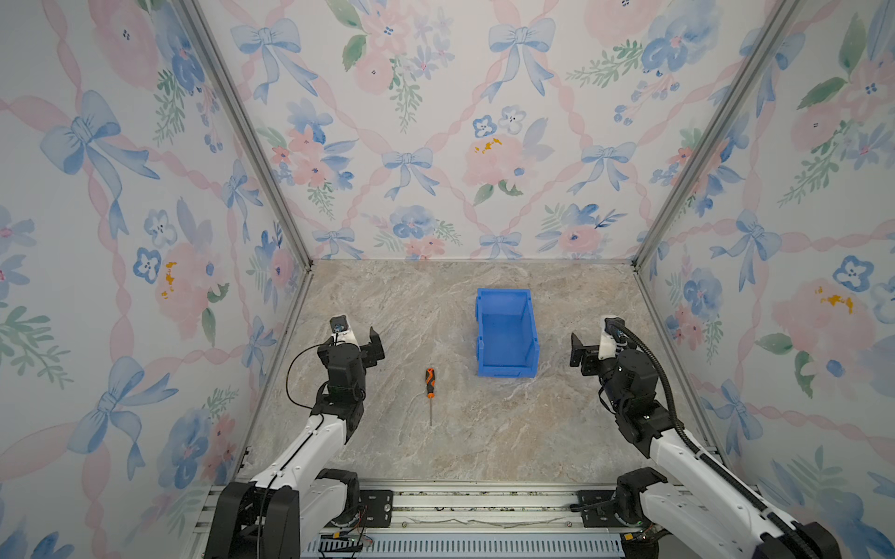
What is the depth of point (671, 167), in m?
0.982
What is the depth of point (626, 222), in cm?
113.1
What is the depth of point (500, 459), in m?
0.824
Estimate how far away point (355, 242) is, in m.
1.200
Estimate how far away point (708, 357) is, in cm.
92.8
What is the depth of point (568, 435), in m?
0.858
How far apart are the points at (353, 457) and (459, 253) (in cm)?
72.4
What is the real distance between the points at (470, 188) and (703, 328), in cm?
75.9
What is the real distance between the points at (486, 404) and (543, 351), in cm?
23.0
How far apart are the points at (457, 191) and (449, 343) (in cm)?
45.9
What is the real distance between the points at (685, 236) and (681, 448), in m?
0.722
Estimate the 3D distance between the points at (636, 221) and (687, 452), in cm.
80.0
